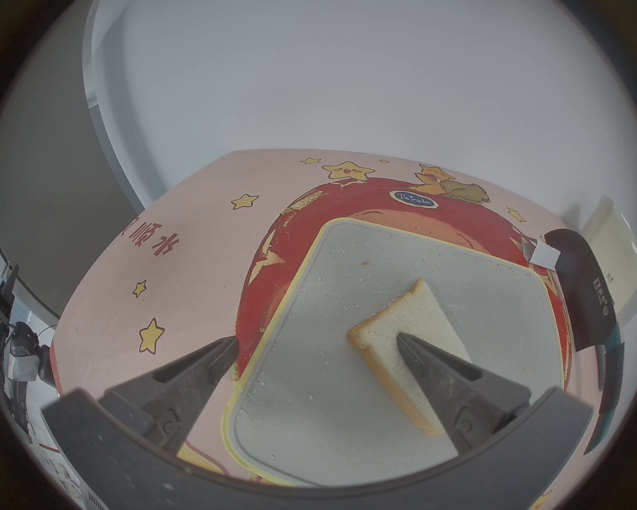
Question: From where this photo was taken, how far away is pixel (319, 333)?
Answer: Around 10.0 centimeters

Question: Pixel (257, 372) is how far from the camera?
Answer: Around 8.5 centimeters

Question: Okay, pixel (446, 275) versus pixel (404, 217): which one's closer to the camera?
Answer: Pixel (446, 275)

